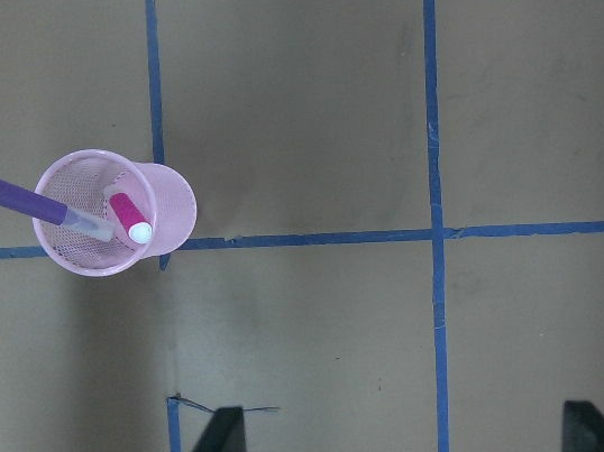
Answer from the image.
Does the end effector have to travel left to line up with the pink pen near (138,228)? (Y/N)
Y.

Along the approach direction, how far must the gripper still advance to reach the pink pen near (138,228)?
19.8 cm.

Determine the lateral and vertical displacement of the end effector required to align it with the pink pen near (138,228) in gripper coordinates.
Left 16.3 cm, up 3.6 cm.

